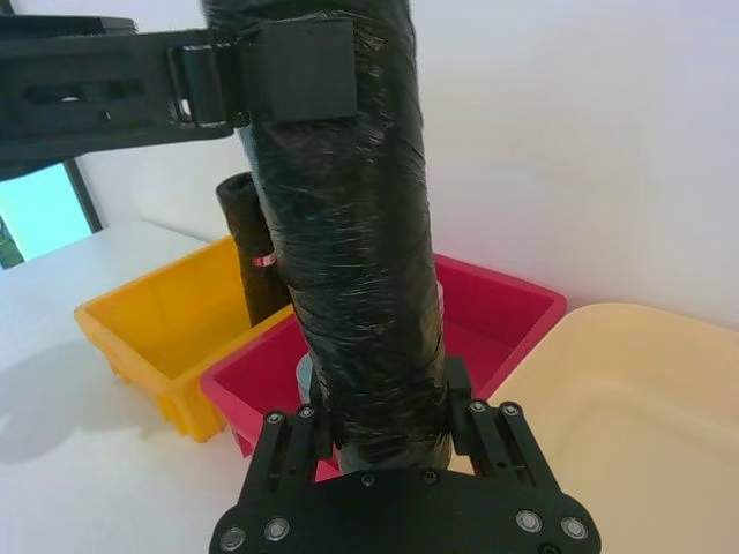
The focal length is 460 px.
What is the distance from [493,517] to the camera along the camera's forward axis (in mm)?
101

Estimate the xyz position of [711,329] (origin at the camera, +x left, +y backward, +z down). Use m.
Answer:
(-0.238, -0.314, 0.037)

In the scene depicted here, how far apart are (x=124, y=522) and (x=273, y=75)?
13.23 inches

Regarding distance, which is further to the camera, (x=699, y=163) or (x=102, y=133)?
(x=699, y=163)

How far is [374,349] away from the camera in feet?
0.42

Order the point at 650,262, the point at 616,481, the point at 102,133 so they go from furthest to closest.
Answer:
1. the point at 650,262
2. the point at 616,481
3. the point at 102,133

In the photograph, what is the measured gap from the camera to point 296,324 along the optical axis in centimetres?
37.4

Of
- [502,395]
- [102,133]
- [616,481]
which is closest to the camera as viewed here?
[102,133]

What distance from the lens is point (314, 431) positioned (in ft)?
0.47

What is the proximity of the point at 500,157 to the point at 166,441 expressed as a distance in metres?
0.36

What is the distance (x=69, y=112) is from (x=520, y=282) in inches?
14.50

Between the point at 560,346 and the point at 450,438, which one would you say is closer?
the point at 450,438

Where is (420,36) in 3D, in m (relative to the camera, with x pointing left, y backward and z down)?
(-0.040, -0.363, -0.193)

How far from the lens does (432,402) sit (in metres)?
0.14

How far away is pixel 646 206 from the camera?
324 millimetres

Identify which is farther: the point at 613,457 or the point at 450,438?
the point at 613,457

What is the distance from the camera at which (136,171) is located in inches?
27.77

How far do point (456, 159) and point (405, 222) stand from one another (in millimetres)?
305

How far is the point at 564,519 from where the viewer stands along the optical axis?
0.10 metres

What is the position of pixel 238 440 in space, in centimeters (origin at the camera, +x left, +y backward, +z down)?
(9.8, -33.4, 12.1)

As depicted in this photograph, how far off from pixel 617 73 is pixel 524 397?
0.736 feet

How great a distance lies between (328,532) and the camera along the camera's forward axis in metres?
0.10

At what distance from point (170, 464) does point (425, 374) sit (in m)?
0.29
